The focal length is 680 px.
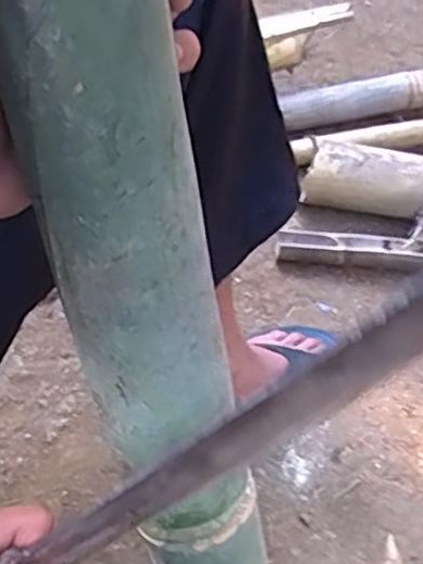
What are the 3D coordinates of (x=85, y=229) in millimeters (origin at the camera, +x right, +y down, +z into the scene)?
(-45, -18, 245)

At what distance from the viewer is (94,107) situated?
0.737 ft

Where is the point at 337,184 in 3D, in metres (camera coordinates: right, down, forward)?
(0.172, -0.132, 0.988)

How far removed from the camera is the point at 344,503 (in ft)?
2.368

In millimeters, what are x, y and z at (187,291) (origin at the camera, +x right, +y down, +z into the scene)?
(-10, 4, 269)

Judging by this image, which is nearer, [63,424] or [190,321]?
[190,321]

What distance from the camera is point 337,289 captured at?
3.146ft

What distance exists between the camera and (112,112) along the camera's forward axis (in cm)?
22.7

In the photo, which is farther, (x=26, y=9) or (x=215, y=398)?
(x=215, y=398)

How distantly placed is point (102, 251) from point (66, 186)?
2.6 centimetres

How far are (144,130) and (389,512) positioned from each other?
60.8 centimetres

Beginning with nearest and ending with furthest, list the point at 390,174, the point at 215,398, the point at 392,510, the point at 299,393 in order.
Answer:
the point at 299,393 → the point at 215,398 → the point at 392,510 → the point at 390,174

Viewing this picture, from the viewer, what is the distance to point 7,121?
0.242 m

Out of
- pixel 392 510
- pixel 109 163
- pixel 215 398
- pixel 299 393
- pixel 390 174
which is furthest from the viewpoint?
pixel 390 174

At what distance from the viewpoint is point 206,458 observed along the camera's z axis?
282mm

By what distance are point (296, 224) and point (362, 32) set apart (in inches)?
22.39

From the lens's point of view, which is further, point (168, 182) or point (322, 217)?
point (322, 217)

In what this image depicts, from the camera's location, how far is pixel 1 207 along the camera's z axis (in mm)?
284

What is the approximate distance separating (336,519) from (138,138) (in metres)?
0.582

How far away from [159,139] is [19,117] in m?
0.048

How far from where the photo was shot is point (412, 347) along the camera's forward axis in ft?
0.897

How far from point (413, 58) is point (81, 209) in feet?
3.983

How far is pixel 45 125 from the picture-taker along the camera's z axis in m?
0.229
